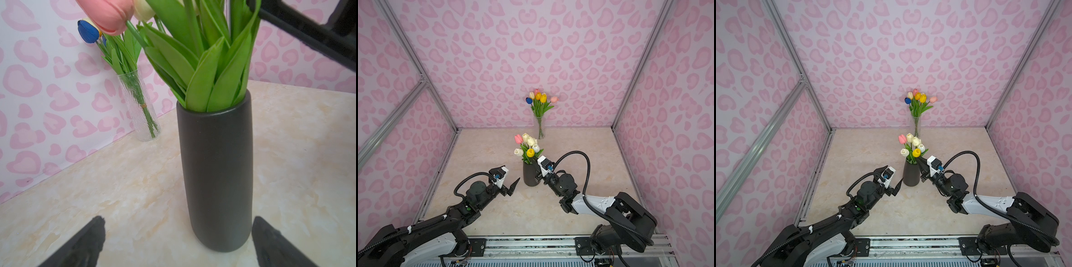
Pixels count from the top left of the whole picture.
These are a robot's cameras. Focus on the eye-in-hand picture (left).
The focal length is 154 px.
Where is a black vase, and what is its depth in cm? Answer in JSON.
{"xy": [216, 166], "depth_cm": 14.4}
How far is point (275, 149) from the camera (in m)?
0.361
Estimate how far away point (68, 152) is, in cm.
50.6
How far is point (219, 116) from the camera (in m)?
0.120
